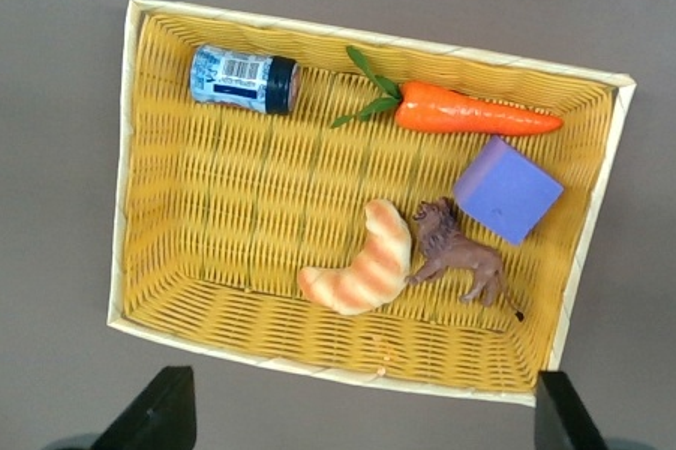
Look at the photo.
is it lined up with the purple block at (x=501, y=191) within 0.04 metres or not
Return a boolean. false
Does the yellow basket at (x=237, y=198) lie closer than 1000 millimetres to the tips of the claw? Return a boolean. true
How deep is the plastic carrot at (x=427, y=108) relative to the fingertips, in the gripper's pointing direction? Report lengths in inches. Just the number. 12.8
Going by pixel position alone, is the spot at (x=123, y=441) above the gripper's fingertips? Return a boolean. false
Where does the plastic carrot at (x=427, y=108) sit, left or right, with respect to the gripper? right
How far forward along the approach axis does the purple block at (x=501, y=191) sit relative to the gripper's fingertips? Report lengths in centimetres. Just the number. 30.4
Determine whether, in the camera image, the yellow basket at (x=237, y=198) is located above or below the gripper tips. above
